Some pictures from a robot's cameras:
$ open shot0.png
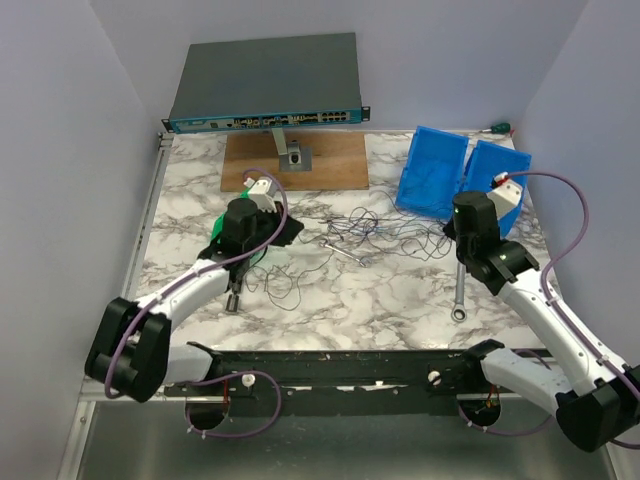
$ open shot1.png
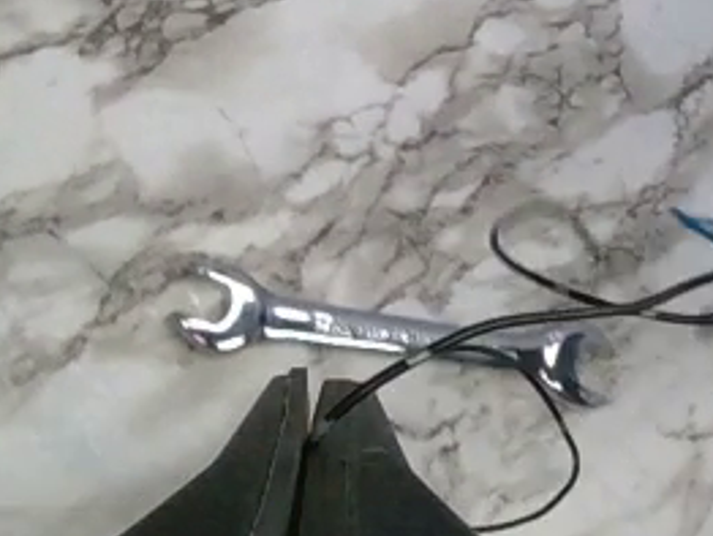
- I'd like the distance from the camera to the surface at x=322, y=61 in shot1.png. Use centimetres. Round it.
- Approx. 33 cm
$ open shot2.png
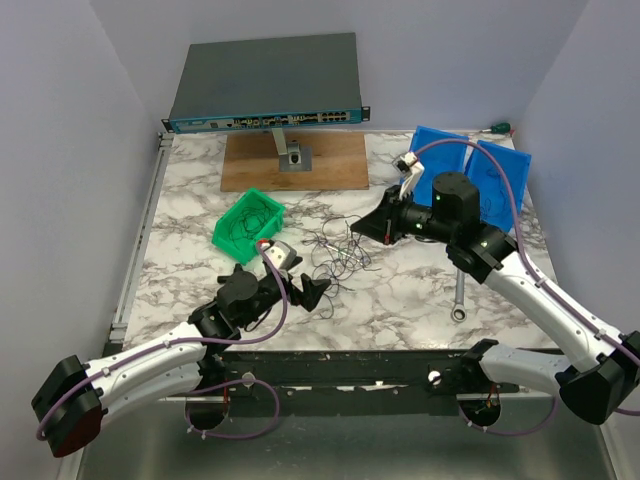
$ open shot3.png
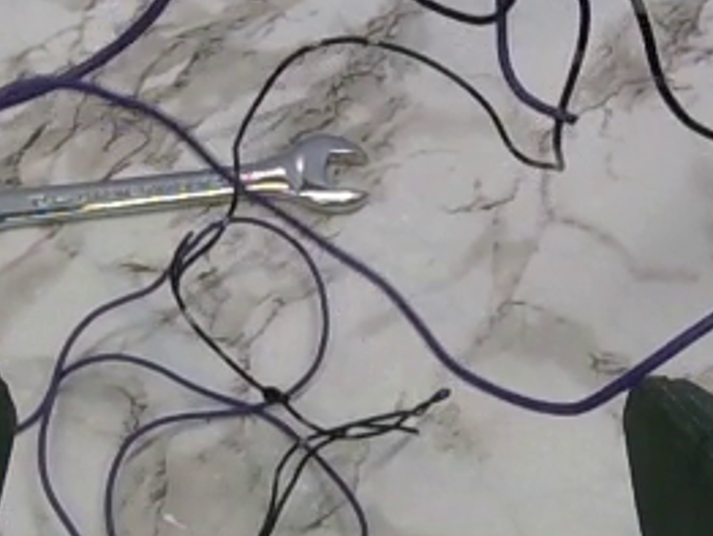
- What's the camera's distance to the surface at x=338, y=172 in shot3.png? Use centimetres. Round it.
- Approx. 36 cm
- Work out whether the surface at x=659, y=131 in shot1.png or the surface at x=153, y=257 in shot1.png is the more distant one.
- The surface at x=659, y=131 in shot1.png
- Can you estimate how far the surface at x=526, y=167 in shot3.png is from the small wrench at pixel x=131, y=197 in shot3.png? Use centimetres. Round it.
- Approx. 14 cm
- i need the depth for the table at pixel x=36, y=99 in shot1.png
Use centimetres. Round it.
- Approx. 28 cm
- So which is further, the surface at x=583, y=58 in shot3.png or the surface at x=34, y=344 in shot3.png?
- The surface at x=583, y=58 in shot3.png
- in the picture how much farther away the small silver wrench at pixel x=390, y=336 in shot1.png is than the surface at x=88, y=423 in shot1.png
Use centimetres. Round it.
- Approx. 5 cm
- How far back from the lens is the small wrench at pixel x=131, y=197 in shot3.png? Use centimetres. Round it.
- Approx. 34 cm
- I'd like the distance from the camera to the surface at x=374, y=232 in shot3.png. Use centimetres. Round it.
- Approx. 36 cm
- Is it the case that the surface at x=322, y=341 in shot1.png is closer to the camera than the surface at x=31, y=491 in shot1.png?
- No
